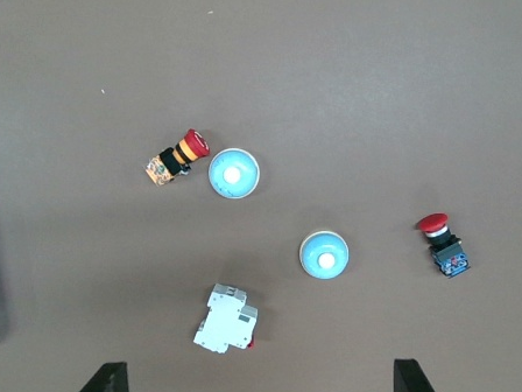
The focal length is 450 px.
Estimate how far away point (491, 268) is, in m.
0.601
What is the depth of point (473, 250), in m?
0.597
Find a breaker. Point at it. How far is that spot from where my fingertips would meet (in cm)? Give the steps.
Where the fingertips would meet: pixel (260, 369), depth ~ 16.4 cm
Breaker: pixel (225, 319), depth ~ 57.1 cm
Forward = object depth - fingertip depth = 57.1 - 16.4 = 40.7 cm
Right of the fingertips ~ -7.2 cm
Down from the fingertips ~ 8.5 cm
Straight-line distance = sqrt(forward**2 + right**2 + down**2) = sqrt(40.7**2 + (-7.2)**2 + 8.5**2) = 42.2 cm
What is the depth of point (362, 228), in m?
0.593
